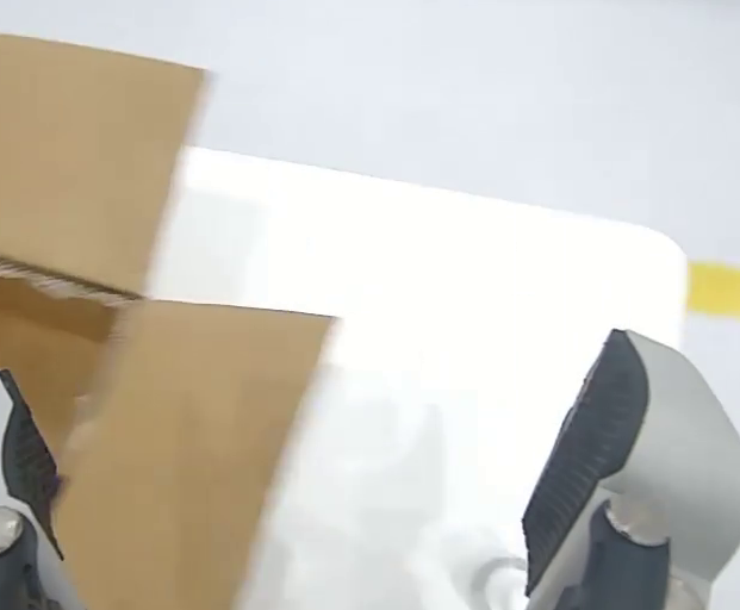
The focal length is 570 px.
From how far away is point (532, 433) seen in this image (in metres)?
0.40

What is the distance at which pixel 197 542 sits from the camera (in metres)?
0.20

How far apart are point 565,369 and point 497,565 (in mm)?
137

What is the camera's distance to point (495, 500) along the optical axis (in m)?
0.38

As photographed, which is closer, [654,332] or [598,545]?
[598,545]

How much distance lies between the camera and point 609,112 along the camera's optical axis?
117.8 cm

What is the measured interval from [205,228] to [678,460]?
43.4cm

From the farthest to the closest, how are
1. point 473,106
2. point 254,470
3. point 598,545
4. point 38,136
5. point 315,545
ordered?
point 473,106 → point 315,545 → point 38,136 → point 254,470 → point 598,545

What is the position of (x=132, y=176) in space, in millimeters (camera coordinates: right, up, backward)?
(-121, 63, -284)

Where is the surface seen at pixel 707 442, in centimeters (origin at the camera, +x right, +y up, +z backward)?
(4.8, -2.0, -8.5)

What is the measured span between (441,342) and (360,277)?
7.9cm

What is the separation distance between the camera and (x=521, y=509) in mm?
381

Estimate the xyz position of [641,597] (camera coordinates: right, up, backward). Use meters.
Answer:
(0.032, -0.035, -0.070)

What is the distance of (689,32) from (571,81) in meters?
0.29

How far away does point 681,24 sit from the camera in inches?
49.00

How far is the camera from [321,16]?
1.34 meters

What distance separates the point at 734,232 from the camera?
106.6cm

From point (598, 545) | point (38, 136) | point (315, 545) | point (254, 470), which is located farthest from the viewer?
point (315, 545)

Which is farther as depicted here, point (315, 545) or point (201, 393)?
point (315, 545)

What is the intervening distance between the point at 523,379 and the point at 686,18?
47.76 inches

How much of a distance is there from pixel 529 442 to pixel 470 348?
7.5 cm

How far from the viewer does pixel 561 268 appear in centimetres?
43.5
